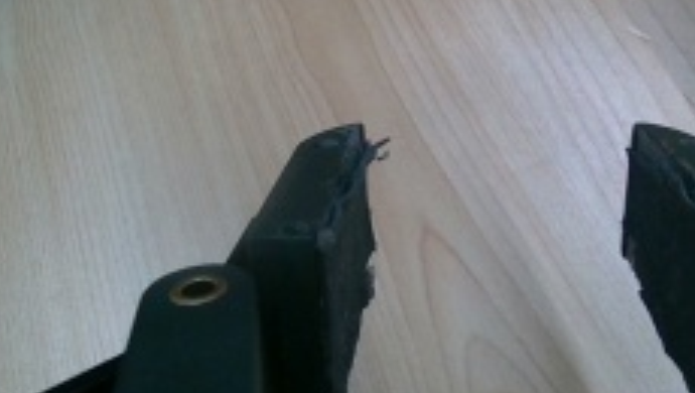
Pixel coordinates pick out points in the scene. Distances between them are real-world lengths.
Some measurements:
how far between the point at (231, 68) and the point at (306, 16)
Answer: 2.9 centimetres
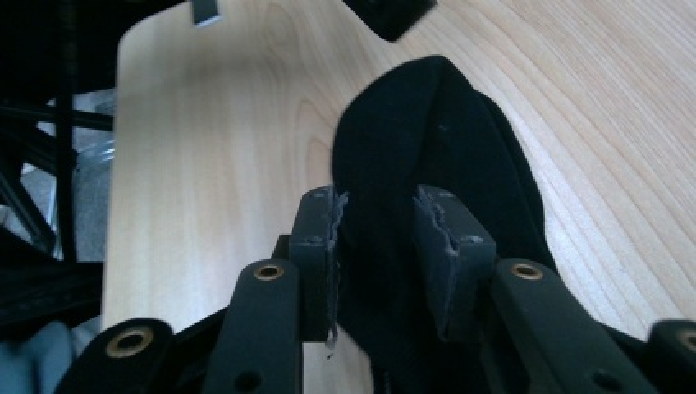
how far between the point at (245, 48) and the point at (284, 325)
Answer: 22.5 centimetres
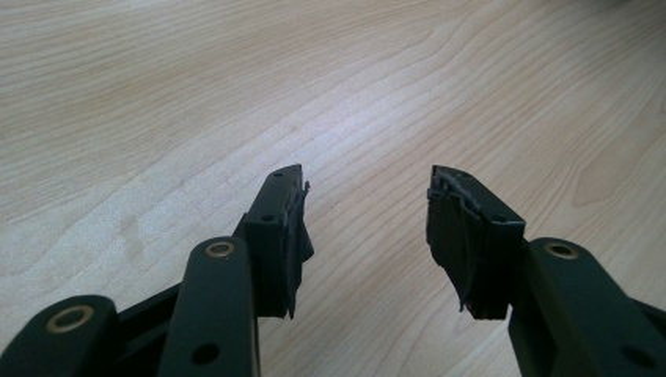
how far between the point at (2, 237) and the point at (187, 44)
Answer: 10.1 centimetres
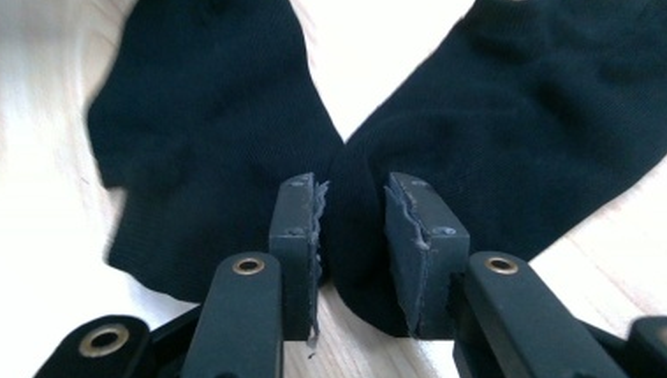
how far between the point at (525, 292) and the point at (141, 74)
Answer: 14.9 centimetres
